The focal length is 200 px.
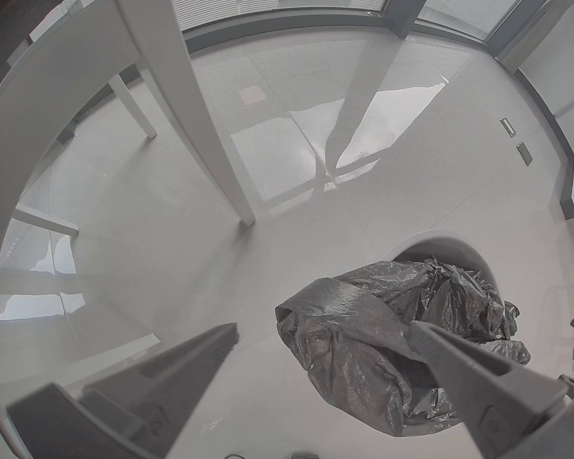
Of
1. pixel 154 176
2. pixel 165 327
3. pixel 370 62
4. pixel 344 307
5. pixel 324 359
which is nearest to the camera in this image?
pixel 344 307

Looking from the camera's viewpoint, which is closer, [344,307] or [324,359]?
[344,307]

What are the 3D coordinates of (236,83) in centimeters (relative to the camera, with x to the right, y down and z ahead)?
(-16.1, -42.6, 50.0)

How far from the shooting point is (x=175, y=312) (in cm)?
36.6

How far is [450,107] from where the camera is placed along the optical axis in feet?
1.750

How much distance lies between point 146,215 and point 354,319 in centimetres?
47.3

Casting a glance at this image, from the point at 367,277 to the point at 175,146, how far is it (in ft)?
1.697

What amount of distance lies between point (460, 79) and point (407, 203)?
0.916 m

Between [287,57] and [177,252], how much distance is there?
2.210 feet

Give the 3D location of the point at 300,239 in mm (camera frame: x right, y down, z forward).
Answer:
(28, 20, 407)

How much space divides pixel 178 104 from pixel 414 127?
644 mm

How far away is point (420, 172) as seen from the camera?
455 mm

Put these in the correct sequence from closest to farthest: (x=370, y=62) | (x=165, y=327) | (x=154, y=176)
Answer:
(x=165, y=327) → (x=154, y=176) → (x=370, y=62)

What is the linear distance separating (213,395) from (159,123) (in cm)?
66.7

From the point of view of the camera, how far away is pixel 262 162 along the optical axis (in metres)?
0.444

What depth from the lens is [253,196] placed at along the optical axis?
0.425 meters

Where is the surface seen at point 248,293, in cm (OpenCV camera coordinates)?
(-7.7, 12.4, 38.0)

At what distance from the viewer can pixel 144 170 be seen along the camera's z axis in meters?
0.430

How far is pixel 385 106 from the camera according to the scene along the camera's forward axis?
1.654 feet

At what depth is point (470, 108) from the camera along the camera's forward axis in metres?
0.549

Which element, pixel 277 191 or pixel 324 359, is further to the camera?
pixel 277 191

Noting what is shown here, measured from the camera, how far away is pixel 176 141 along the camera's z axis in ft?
1.478

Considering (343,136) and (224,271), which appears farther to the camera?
(343,136)
